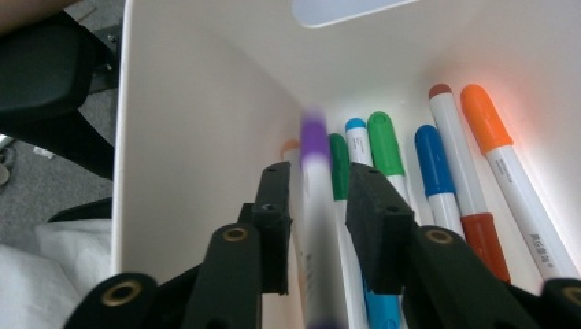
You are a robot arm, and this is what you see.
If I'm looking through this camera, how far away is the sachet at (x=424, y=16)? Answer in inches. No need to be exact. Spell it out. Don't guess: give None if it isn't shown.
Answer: None
Do you have the blue marker in sight? (yes/no)
Answer: yes
Which is closest to the camera between the point at (x=147, y=195) and the green marker at (x=387, y=147)? Don't guess: give None if it isn't shown.
Answer: the point at (x=147, y=195)
Which is closer to where the photo was taken from, the point at (x=32, y=73) or the red-banded marker? Don't guess: give None if it isn't shown.
Answer: the red-banded marker
Locate an orange marker with one point. Don't guess: give None if it isn't shown.
Answer: (x=500, y=158)
